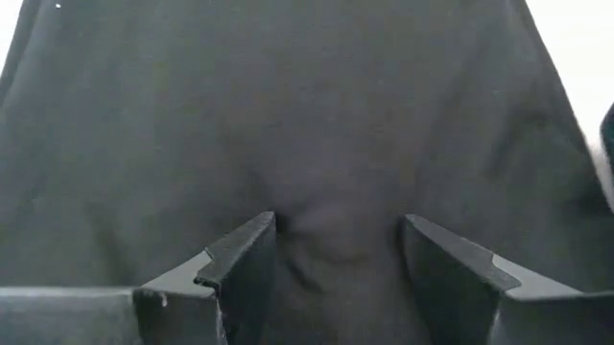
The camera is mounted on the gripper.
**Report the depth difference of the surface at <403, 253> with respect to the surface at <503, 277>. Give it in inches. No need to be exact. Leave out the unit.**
2

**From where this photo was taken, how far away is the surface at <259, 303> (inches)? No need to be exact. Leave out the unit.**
3

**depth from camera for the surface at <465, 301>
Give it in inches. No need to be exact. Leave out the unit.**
3

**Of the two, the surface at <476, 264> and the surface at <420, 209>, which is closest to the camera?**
surface at <476, 264>

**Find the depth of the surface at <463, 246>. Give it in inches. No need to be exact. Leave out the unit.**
3

